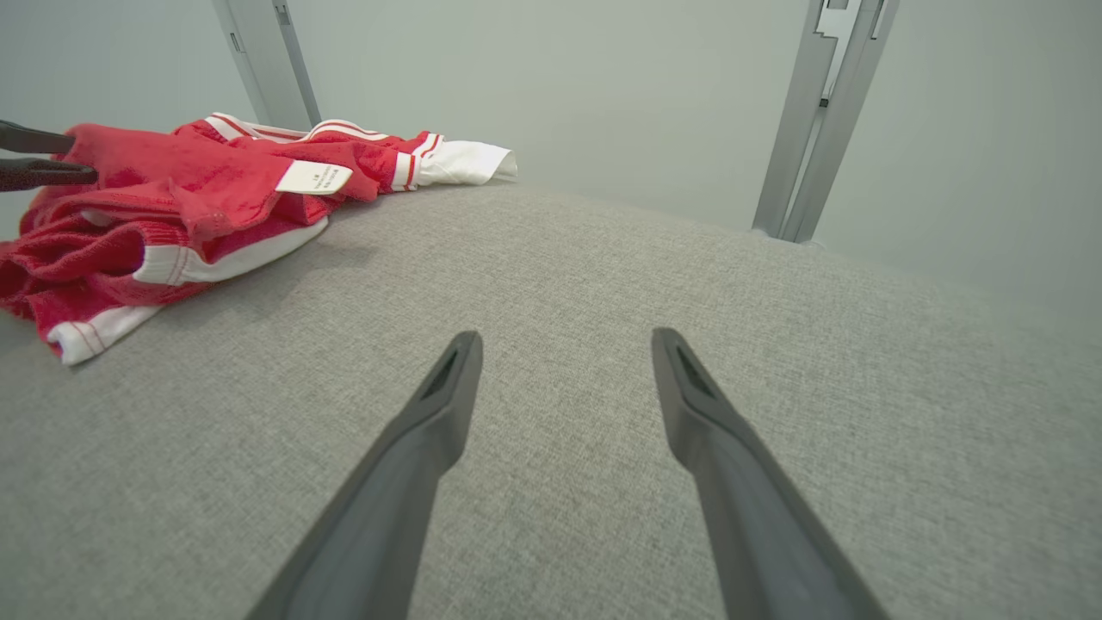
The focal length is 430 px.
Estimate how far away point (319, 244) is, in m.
0.275
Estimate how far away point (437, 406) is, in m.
0.083
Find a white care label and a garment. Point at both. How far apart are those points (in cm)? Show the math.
White care label: at (312, 177), depth ≈ 23.0 cm
Garment: at (216, 192), depth ≈ 21.3 cm
Offset across the image ≈ 4.3 cm
Depth offset = 23.0 − 21.3 = 1.7 cm
Distance = √(offset across the image² + depth offset²) = √(4.3² + 1.7²) = 4.6 cm
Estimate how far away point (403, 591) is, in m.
0.064
